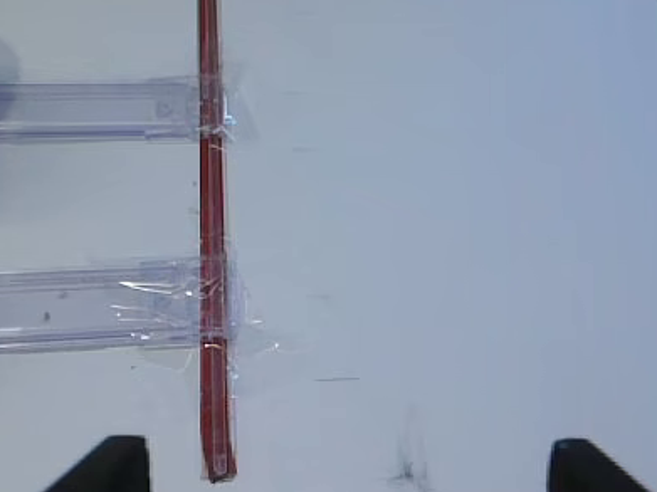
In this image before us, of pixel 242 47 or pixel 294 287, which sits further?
pixel 242 47

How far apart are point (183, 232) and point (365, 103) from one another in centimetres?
12.1

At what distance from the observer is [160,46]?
0.44 m

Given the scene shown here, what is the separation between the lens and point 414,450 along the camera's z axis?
305 mm

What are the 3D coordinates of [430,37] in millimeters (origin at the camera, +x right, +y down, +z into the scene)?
(57, -115, 456)

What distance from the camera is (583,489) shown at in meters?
0.10

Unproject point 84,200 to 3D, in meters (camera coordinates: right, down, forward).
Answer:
(-0.108, -0.020, 0.369)

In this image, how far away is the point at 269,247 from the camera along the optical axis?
14.17 inches

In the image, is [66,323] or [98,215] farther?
[98,215]

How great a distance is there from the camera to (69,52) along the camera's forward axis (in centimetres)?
42.9

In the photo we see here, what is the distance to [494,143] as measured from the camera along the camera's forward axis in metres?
0.41

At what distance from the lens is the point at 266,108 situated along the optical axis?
41.4 centimetres

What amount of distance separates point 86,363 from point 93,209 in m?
0.08

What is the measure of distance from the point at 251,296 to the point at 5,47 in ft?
0.65

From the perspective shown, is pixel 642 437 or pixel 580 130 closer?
pixel 642 437

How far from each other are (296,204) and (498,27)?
0.575 ft

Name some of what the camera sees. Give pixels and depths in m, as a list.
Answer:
- red strip (210, 183): 0.380 m

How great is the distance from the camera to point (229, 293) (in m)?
0.34
